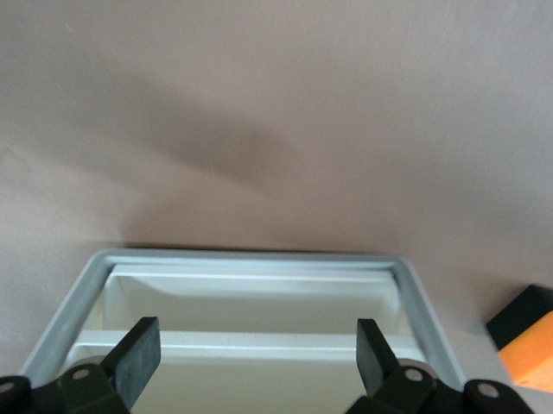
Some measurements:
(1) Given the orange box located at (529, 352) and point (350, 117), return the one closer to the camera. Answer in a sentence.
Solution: The nearer one is point (350, 117).
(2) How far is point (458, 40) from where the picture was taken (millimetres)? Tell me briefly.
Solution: 205 millimetres or so.
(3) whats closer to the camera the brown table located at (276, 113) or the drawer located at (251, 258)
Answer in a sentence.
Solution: The closer one is the brown table.
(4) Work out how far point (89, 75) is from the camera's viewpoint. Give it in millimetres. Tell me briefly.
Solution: About 222 millimetres from the camera.
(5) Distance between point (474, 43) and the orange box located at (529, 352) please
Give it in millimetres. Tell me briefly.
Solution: Somewhere around 286 millimetres.
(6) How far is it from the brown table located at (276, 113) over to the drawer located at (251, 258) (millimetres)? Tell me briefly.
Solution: About 130 millimetres apart.
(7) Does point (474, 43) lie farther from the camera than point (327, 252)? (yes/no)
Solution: No
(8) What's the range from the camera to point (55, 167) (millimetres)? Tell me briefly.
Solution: About 265 millimetres from the camera.
